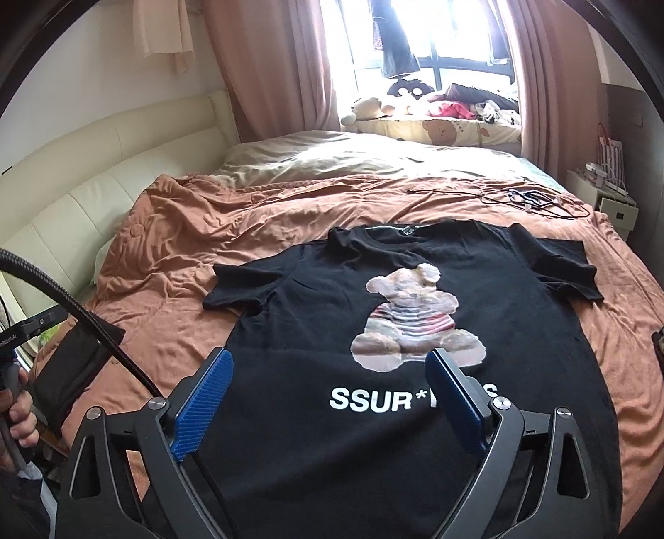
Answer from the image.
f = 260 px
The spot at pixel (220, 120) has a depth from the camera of 54.8 inches.
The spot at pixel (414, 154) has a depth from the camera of 43.2 inches.
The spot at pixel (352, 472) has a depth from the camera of 8.2 inches.
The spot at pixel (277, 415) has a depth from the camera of 10.8 inches.
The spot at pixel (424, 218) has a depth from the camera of 23.0 inches.
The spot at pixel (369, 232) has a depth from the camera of 22.7 inches.
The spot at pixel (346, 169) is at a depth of 36.2 inches.
